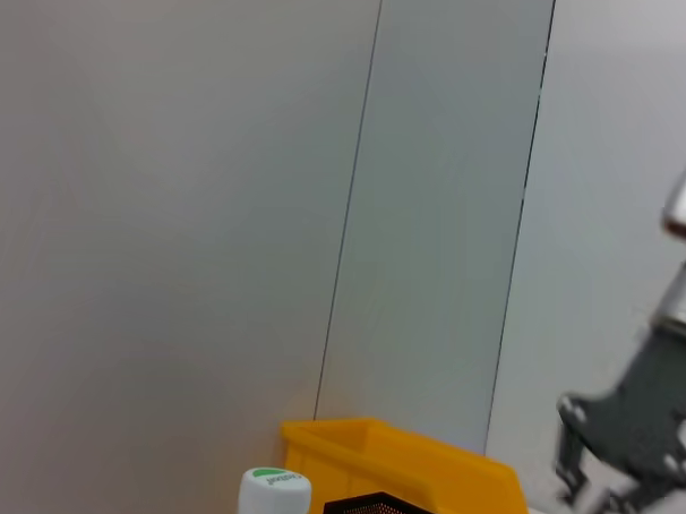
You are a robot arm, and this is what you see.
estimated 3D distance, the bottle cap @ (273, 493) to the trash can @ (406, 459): 46cm.
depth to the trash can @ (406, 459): 73cm.
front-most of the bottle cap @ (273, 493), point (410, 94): The bottle cap @ (273, 493).
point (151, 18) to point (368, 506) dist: 41cm.
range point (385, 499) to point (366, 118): 40cm.
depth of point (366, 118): 75cm.
